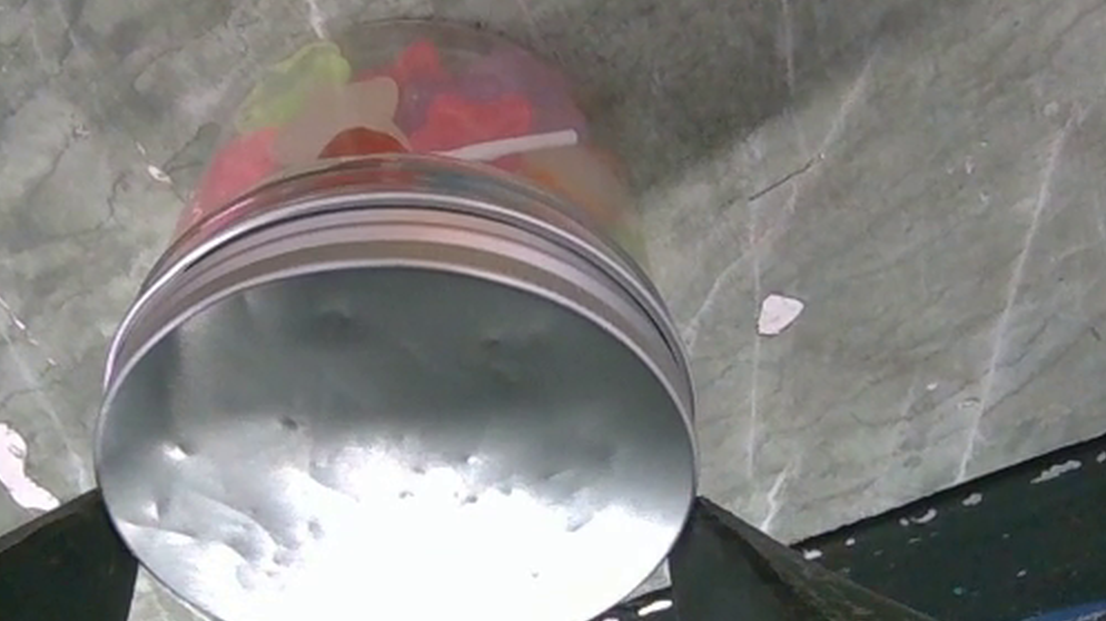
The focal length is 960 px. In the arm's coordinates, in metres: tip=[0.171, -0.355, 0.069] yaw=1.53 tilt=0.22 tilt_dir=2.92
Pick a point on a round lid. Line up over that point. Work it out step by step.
Round lid: pixel (392, 446)
Where the gripper would land: (401, 508)
Offset right in the image ≈ -0.001 m
Offset up in the image ≈ 0.025 m
Image right, in the arm's axes = (cos(yaw), sin(yaw)) = (cos(1.53), sin(1.53)) = (0.041, 0.999)
Image up, in the arm's axes = (-sin(yaw), cos(yaw)) = (-0.999, 0.041)
Move = offset right * image right + offset up * image up = -0.001 * (0.041, 0.999) + 0.025 * (-0.999, 0.041) = (-0.025, 0.000) m
Goal = tip + move = (0.171, -0.355) + (-0.025, 0.000) = (0.146, -0.355) m
Length of the move = sqrt((-0.025)^2 + 0.000^2) = 0.025 m
Already lined up (within 0.02 m)? 0.025 >= 0.02, so no
